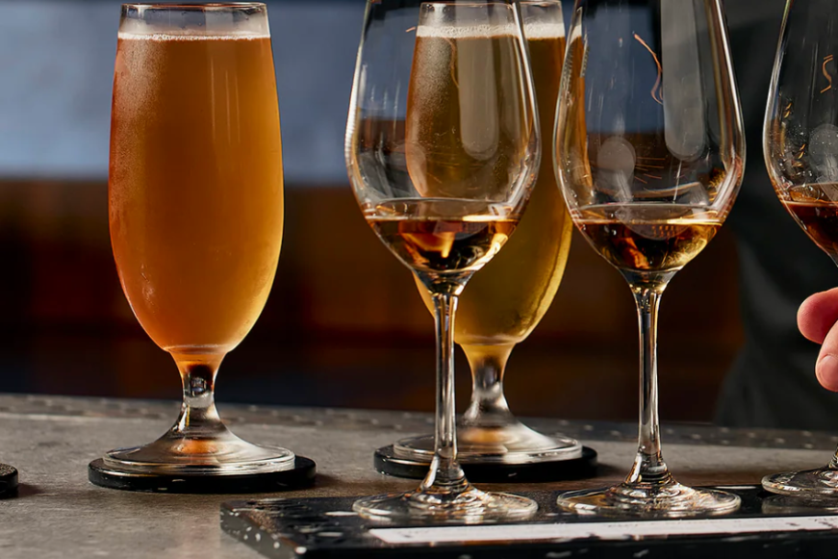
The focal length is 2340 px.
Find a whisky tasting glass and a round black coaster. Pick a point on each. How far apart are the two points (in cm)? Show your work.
Whisky tasting glass: at (647, 181), depth ≈ 92.5 cm
Round black coaster: at (203, 482), depth ≈ 103.4 cm
Offset in the image plane ≈ 23.2 cm
Depth offset = 103.4 - 92.5 = 10.9 cm
Distance = sqrt(offset in the image plane^2 + depth offset^2) = sqrt(23.2^2 + 10.9^2) = 25.6 cm
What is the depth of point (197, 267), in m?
1.082
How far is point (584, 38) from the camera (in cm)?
93.1
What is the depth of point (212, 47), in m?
1.079
